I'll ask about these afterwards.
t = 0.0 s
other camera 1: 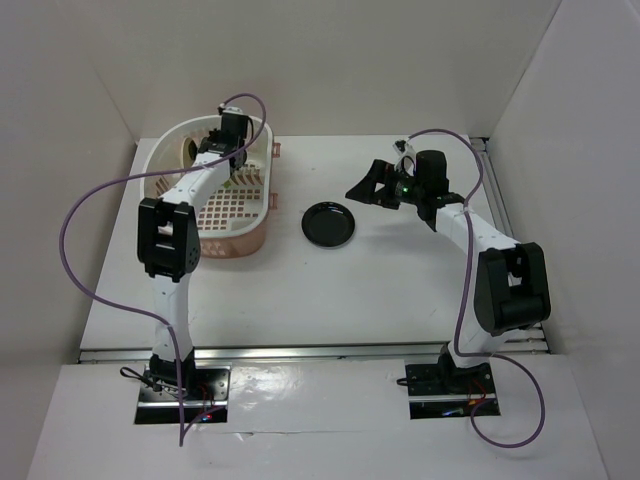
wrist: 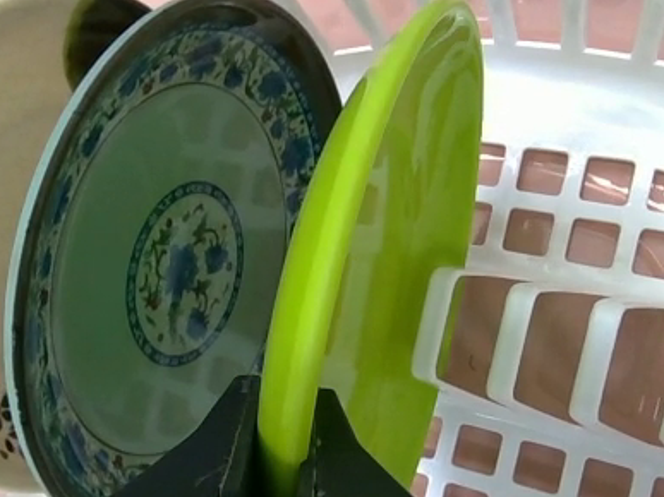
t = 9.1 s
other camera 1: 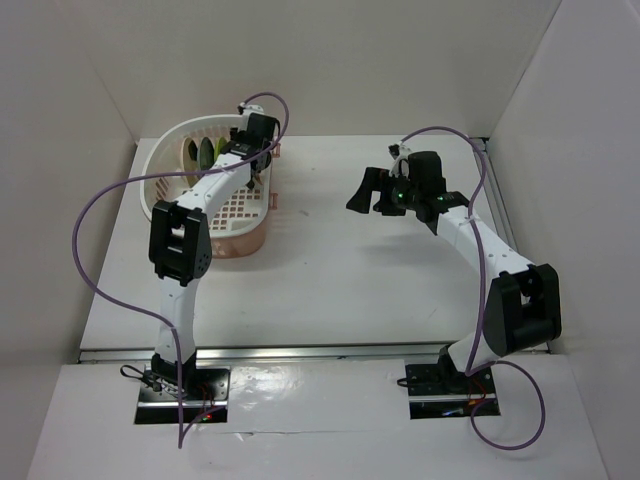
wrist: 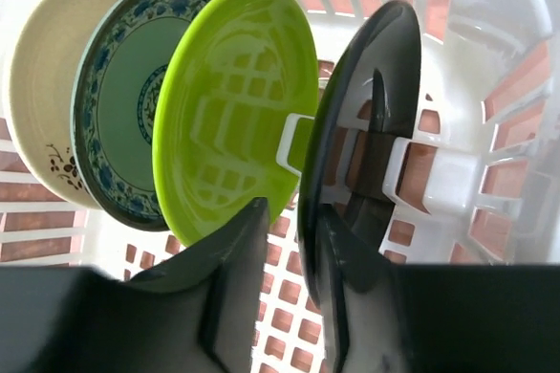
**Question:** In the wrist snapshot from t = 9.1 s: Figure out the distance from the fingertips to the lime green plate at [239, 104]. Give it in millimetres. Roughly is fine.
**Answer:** 74 mm

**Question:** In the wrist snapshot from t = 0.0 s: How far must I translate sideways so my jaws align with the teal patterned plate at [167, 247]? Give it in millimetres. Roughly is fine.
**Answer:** left 34 mm

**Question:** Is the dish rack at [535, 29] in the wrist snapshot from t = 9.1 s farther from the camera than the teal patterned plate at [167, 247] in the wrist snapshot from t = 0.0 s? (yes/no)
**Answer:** no

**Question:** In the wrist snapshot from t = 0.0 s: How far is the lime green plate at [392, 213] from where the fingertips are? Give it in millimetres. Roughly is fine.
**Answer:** 65 mm

